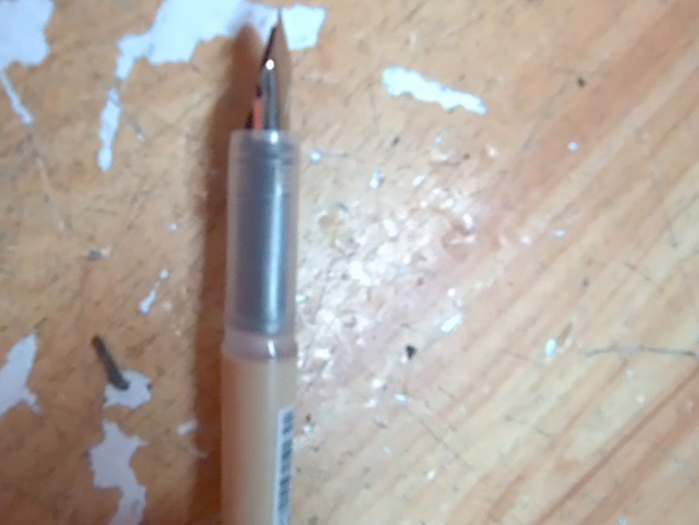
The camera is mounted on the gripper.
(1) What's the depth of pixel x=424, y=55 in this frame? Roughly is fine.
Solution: ~9cm
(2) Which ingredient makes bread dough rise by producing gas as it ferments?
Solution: Yeast
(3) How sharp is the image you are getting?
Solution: It is rather soft and blurry, though the main shapes are still clear.
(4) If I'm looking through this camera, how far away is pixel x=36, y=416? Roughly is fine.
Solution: ~8cm
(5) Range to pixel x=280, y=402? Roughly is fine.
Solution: ~8cm
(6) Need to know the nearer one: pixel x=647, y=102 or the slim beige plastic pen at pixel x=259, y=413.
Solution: the slim beige plastic pen at pixel x=259, y=413
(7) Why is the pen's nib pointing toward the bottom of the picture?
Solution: It isn't; the nib points toward the top.
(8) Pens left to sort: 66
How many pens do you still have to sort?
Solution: 66 pens
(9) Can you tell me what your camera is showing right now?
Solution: A fountain pen with a beige barrel and an exposed metal nib lies on a worn, scratched wooden surface with white patches.
